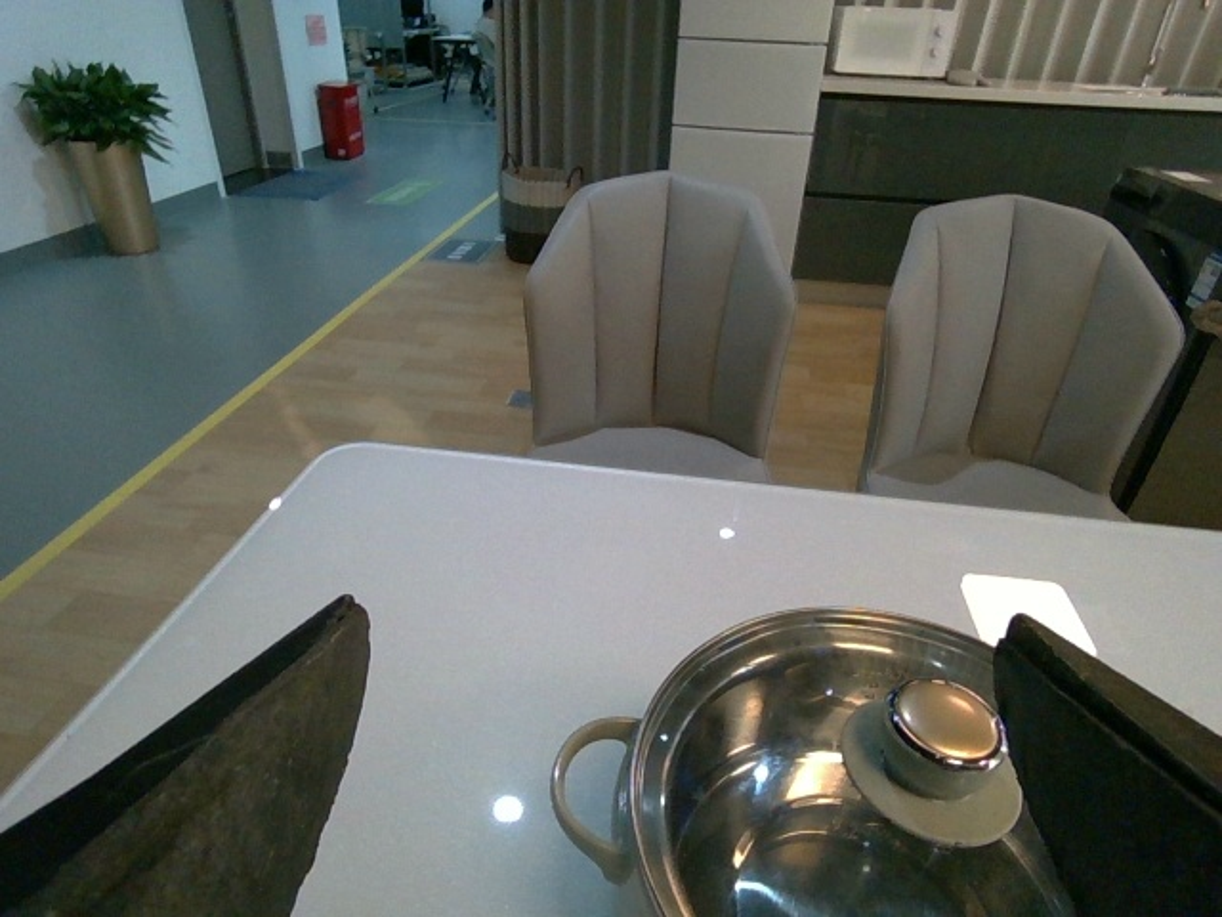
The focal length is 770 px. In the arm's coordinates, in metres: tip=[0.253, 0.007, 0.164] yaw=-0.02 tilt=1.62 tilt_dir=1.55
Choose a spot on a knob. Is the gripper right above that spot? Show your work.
Knob: at (942, 726)
Spot straight below the gripper: below the picture
Offset right in the picture ≈ 0.125 m
Offset up in the picture ≈ 0.134 m
Picture right, in the arm's axes = (cos(yaw), sin(yaw)) = (cos(-0.02), sin(-0.02)) = (1.000, -0.020)
Picture up, in the arm's axes = (-sin(yaw), cos(yaw)) = (0.020, 1.000)
Move = offset right × picture right + offset up × picture up = 0.125 × (1.000, -0.020) + 0.134 × (0.020, 1.000) = (0.128, 0.132) m
Goal = tip + move = (0.253, 0.007) + (0.128, 0.132) = (0.381, 0.139) m
Distance to move = √(0.128² + 0.132²) = 0.184 m
Lined up (within 0.02 m)? 0.184 ≥ 0.02, so no
